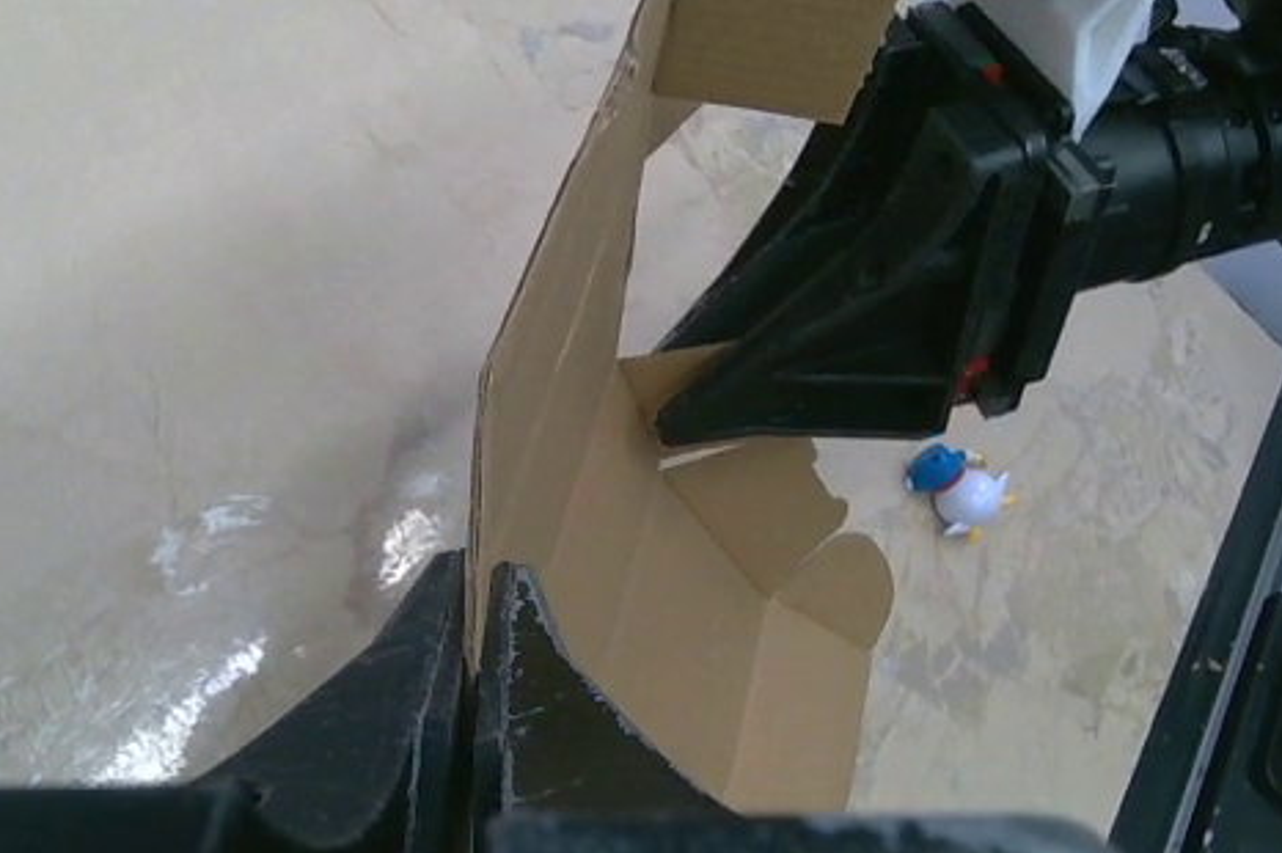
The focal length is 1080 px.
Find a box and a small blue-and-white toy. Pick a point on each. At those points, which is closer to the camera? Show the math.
Box: pixel (711, 587), depth: about 34.5 cm
Small blue-and-white toy: pixel (969, 496), depth: about 49.3 cm
Depths: 34.5 < 49.3
Answer: box
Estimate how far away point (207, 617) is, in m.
0.354
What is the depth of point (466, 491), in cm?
41.7
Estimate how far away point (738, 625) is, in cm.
36.0
